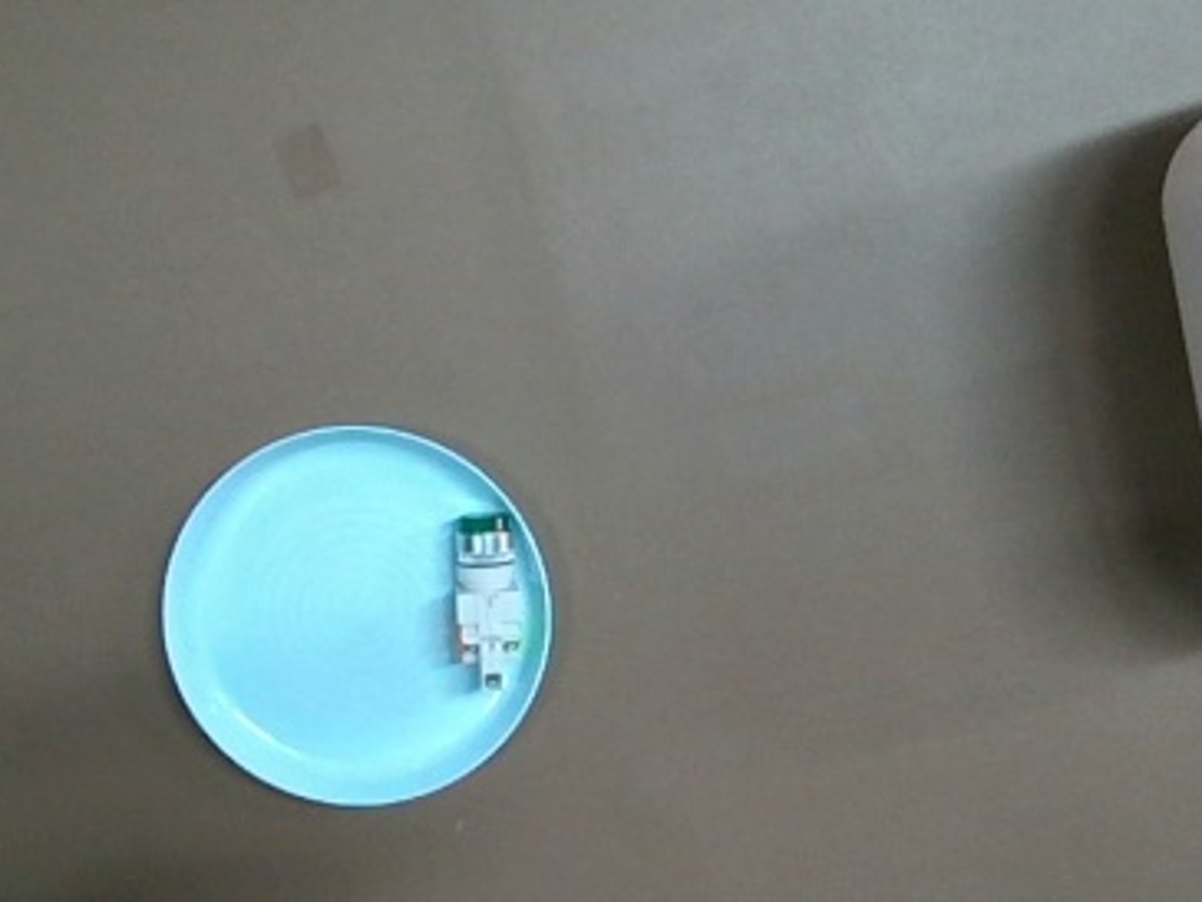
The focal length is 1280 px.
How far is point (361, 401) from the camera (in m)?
0.609
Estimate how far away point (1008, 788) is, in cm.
64.2
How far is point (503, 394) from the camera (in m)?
0.610
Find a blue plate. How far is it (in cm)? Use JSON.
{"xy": [305, 632], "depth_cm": 62.5}
